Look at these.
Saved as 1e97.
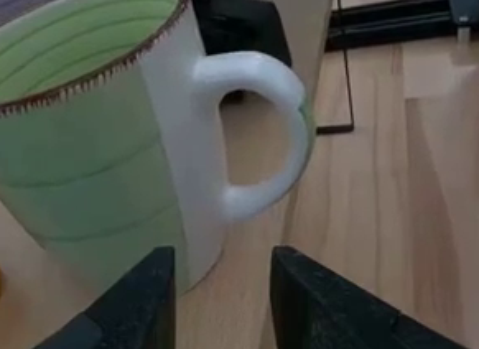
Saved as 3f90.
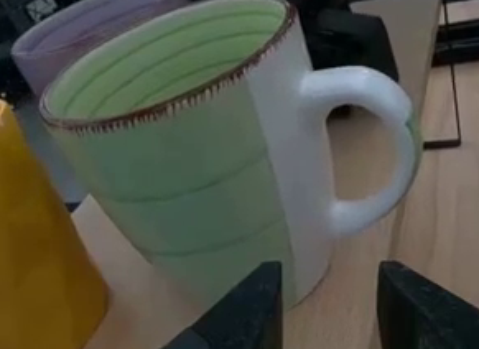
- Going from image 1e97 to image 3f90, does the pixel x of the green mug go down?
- no
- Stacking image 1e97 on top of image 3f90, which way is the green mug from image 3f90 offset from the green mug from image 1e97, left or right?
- right
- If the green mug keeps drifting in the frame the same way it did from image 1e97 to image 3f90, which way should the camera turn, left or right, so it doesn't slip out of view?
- right
